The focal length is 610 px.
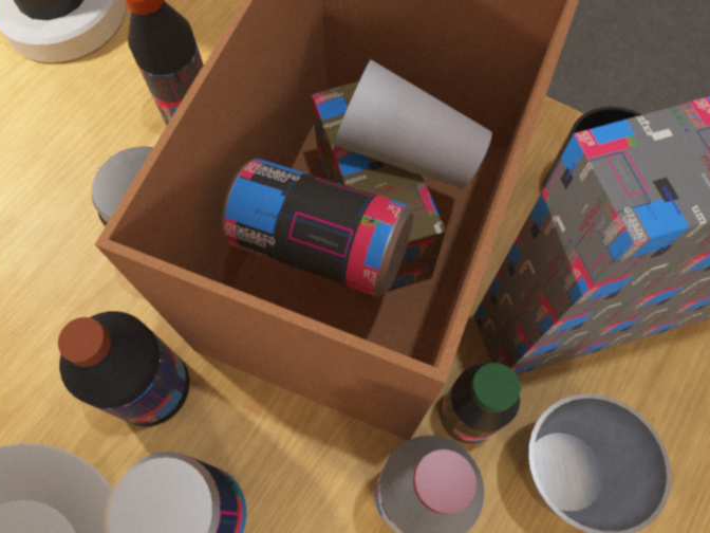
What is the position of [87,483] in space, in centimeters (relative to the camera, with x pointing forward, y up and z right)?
(46.9, -17.3, -21.3)

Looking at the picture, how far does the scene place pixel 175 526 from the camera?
1.211ft

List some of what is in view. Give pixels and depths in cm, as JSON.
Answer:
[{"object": "bottle", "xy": [480, 402], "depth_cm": 40.0}, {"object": "cup", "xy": [597, 465], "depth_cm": 48.6}, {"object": "can", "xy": [317, 225], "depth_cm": 39.4}]

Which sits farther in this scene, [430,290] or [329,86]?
[329,86]

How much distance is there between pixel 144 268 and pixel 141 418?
19.0 centimetres

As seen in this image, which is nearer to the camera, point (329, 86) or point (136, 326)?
point (136, 326)

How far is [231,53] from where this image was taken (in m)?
0.39

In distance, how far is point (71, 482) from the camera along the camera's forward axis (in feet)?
1.54

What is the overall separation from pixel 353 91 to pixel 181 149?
0.633 feet

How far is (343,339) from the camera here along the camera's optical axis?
0.30 meters

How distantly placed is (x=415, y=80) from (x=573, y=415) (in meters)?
0.32

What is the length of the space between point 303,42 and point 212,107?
0.15 m

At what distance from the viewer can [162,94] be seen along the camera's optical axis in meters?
0.54

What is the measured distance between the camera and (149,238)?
14.51 inches

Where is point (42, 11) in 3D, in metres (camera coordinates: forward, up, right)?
(0.620, 0.270, -0.330)

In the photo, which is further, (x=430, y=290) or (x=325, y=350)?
(x=430, y=290)

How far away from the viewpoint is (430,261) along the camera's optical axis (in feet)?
1.67

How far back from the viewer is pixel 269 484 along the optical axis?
48.2 centimetres
